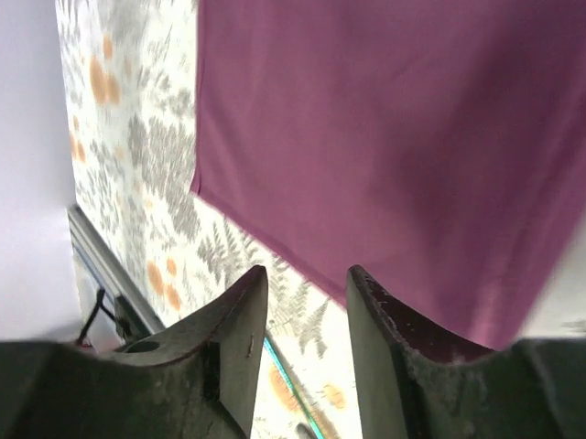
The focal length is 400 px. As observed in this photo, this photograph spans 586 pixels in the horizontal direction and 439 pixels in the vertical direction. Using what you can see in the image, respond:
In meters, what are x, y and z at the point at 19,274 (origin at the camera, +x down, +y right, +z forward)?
(0.094, -0.461, 0.680)

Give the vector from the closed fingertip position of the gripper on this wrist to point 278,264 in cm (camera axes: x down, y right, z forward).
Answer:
(1.1, -1.5, 12.0)

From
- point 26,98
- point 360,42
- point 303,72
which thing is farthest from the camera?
point 26,98

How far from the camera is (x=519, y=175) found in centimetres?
13.8

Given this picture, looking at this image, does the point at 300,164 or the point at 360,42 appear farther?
the point at 300,164

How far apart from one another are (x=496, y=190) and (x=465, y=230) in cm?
2.2

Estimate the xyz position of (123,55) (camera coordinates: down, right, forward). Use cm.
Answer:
(-15.1, -15.5, 36.8)

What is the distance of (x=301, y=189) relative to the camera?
23.1cm

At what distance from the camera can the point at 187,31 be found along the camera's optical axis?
28.1cm

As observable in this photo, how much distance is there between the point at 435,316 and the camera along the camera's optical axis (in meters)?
0.183

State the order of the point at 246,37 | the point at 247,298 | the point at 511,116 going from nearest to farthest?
the point at 247,298 → the point at 511,116 → the point at 246,37

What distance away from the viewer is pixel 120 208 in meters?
0.477

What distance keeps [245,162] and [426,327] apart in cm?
19.9

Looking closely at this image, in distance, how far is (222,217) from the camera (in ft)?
1.009

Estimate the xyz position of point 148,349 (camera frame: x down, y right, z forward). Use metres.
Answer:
(0.023, -0.026, 0.072)

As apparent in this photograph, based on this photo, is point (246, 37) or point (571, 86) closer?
point (571, 86)

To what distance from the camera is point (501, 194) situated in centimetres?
14.4

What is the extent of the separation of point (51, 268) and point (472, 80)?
76.6cm

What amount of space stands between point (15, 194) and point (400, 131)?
0.632 meters

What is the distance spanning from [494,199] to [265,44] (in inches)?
5.92

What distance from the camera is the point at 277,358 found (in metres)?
0.299

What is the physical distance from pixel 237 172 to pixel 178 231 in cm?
13.0

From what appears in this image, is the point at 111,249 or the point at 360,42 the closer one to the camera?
the point at 360,42

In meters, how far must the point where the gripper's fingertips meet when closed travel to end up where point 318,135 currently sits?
0.090

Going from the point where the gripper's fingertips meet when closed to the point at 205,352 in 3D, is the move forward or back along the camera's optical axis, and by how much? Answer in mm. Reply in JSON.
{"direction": "back", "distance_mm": 79}

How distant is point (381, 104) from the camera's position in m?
0.178

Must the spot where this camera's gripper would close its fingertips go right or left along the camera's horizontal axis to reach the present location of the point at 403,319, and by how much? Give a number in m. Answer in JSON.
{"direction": "right", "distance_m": 0.020}
